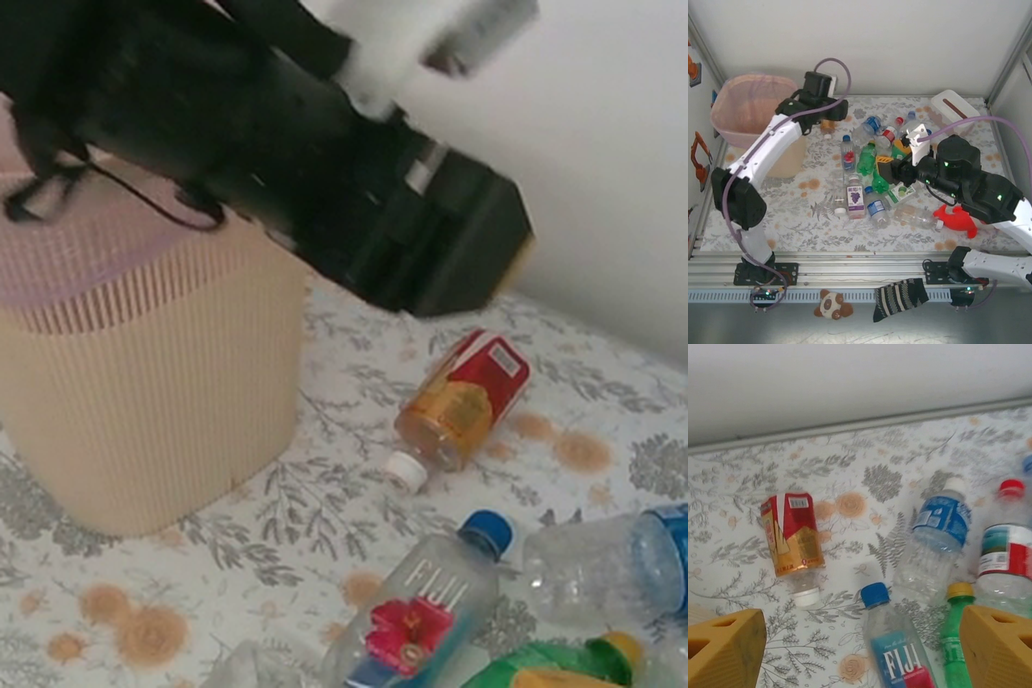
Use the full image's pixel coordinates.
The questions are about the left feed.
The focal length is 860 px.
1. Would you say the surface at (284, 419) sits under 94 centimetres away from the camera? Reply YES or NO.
YES
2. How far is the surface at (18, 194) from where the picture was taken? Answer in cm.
35.1 centimetres
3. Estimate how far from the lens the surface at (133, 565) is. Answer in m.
0.570 metres
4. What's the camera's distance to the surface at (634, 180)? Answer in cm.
73.5 centimetres
